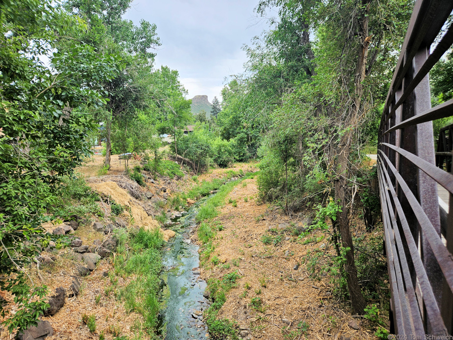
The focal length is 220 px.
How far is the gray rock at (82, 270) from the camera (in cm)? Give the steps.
Endpoints: (76, 270), (89, 270)
Physical size ≈ 33.1 cm
Size in the image = 89 - 76 = 13 px
Depth = focal length * physical size / size in the image = 220 * 33.1 / 13 = 560.2 cm
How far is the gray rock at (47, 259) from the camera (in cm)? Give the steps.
Endpoints: (37, 259), (53, 260)
Physical size ≈ 35.9 cm
Size in the image = sqrt((53 - 37)^2 + (260 - 259)^2) = 16 px
Depth = focal length * physical size / size in the image = 220 * 35.9 / 16 = 493.6 cm
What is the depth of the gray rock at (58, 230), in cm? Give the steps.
Endpoints: (52, 231), (64, 231)
Physical size ≈ 31.7 cm
Size in the image = 64 - 52 = 12 px
Depth = focal length * physical size / size in the image = 220 * 31.7 / 12 = 581.2 cm
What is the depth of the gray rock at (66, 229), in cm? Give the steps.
Endpoints: (58, 226), (73, 231)
Physical size ≈ 43.2 cm
Size in the image = sqrt((73 - 58)^2 + (231 - 226)^2) = 16 px
Depth = focal length * physical size / size in the image = 220 * 43.2 / 16 = 594.0 cm
